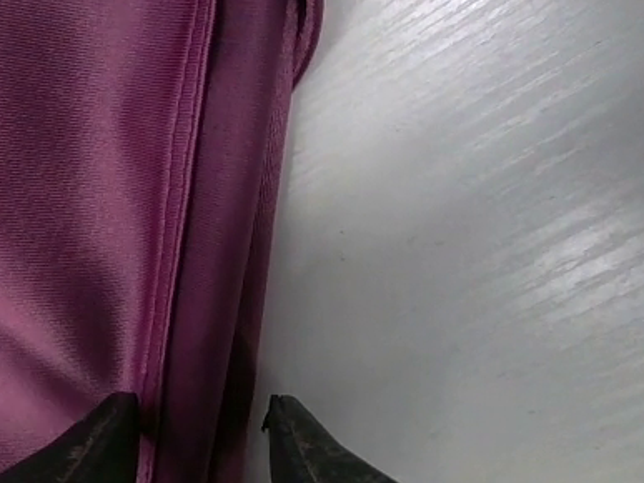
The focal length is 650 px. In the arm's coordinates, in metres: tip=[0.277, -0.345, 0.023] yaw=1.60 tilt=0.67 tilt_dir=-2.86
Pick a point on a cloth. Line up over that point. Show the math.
Cloth: pixel (92, 77)
Going straight down, the gripper lands at: (202, 406)
Offset right in the image ≈ -0.023 m
Offset up in the image ≈ 0.072 m
Image right, in the arm's axes = (cos(yaw), sin(yaw)) = (cos(1.60), sin(1.60)) = (-0.029, 1.000)
Image up, in the arm's axes = (-sin(yaw), cos(yaw)) = (-1.000, -0.029)
Move = offset right * image right + offset up * image up = -0.023 * (-0.029, 1.000) + 0.072 * (-1.000, -0.029) = (-0.071, -0.025) m
Goal = tip + move = (0.277, -0.345) + (-0.071, -0.025) = (0.206, -0.370) m
Length of the move = sqrt((-0.071)^2 + (-0.025)^2) = 0.075 m
Lined up to begin with (within 0.02 m)? 0.075 >= 0.02, so no
